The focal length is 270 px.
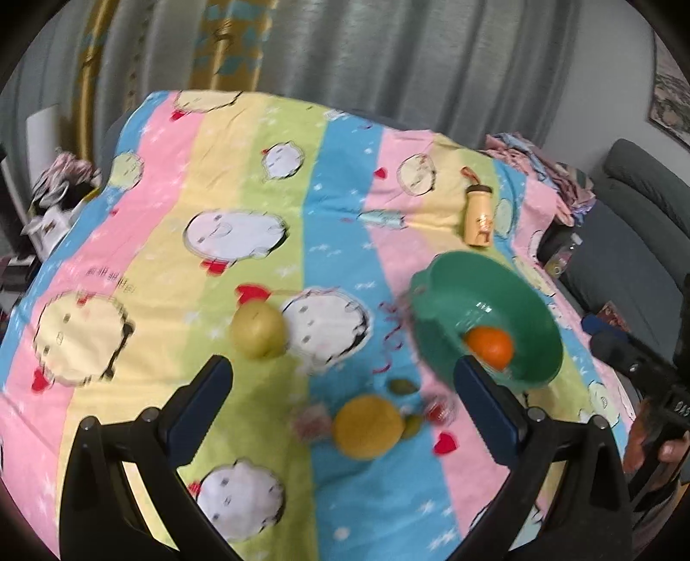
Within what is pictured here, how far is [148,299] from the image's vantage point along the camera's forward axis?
0.246m

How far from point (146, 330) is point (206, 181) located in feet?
1.070

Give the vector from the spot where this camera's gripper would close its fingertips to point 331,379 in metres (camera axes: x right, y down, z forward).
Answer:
(-0.014, 0.059, 0.112)

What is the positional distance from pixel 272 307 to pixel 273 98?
0.449m

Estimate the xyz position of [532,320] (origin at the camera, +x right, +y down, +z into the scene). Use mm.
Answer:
(267, 55, 308)

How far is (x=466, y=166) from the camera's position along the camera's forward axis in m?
0.534

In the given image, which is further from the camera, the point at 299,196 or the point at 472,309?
the point at 299,196

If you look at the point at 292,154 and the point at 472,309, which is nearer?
the point at 472,309

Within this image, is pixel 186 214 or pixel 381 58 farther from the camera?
pixel 381 58

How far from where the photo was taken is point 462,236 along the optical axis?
0.587 meters

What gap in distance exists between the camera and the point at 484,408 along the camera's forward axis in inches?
3.00

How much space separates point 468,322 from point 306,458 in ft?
0.906

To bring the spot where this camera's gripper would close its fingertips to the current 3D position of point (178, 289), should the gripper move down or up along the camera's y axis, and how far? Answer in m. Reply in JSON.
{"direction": "up", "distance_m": 0.026}

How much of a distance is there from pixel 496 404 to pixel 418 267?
36.4cm

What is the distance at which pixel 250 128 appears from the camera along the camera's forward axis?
1.362ft

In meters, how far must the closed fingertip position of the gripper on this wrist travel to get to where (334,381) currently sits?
0.127

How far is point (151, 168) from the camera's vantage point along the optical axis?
37.7 cm

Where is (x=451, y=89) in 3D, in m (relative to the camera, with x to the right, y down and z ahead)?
(0.423, -0.771, 0.789)

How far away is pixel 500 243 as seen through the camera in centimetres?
63.0

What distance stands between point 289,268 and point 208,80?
0.756 m

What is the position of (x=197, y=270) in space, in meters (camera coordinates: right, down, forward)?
(-0.192, -0.015, 0.303)

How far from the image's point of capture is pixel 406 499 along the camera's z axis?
0.161 meters

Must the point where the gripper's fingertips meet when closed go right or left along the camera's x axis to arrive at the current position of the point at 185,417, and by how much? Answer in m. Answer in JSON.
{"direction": "left", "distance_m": 0.051}

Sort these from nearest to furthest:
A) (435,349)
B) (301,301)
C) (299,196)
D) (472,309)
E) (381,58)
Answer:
(435,349) → (301,301) → (472,309) → (299,196) → (381,58)

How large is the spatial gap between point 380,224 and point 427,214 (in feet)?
0.408

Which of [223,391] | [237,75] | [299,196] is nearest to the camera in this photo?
[223,391]

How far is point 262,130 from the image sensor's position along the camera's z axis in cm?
42.2
